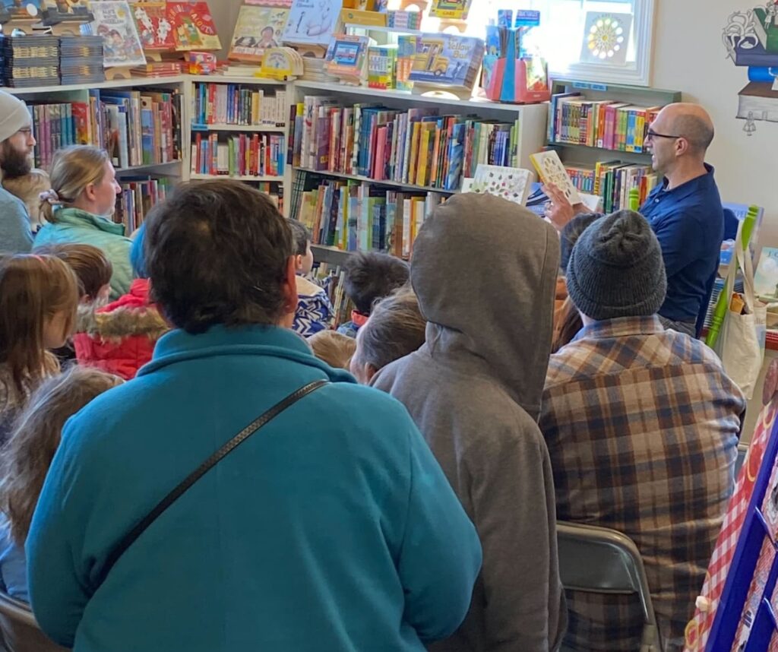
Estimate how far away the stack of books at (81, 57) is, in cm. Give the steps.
Endpoints: (81, 35), (81, 83)
True size ≈ 22.0 cm
Size in the image = 83 − 35 = 48 px
Focal length ≈ 1020 px
Distance = focal length × true size / size in the image = 1020 × 22.0 / 48 = 467.5 cm
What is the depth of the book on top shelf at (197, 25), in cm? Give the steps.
Endpoints: (167, 0), (220, 49)
True size ≈ 38.4 cm
Size in the image = √((220 − 167)² + (49 − 0)²) = 72 px
Distance = focal length × true size / size in the image = 1020 × 38.4 / 72 = 544.0 cm
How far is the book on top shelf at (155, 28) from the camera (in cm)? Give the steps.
Endpoints: (147, 0), (157, 51)
True size ≈ 26.4 cm
Size in the image = √((157 − 147)² + (51 − 0)²) = 52 px
Distance = focal length × true size / size in the image = 1020 × 26.4 / 52 = 517.8 cm
